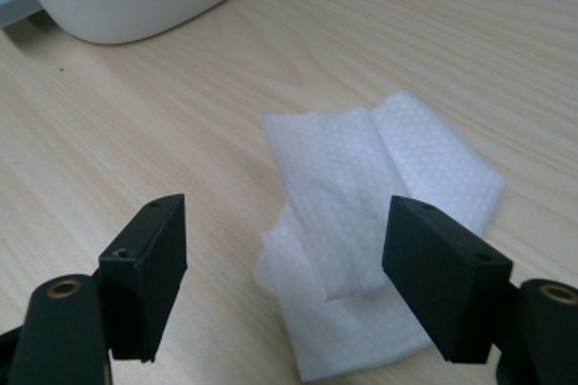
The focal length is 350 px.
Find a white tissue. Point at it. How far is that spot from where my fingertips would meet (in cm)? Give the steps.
Where the fingertips would meet: at (279, 212), depth ≈ 11.2 cm
White tissue: at (357, 156), depth ≈ 13.5 cm
Ahead = object depth − fingertip depth = 13.5 − 11.2 = 2.3 cm
Right of the fingertips ≈ 3.2 cm
Down from the fingertips ≈ -2.0 cm
Total distance = √(ahead² + right² + down²) = √(2.3² + 3.2² + (-2.0)²) = 4.4 cm
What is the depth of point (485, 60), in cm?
17.7
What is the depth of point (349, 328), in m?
0.121
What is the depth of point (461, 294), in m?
0.065
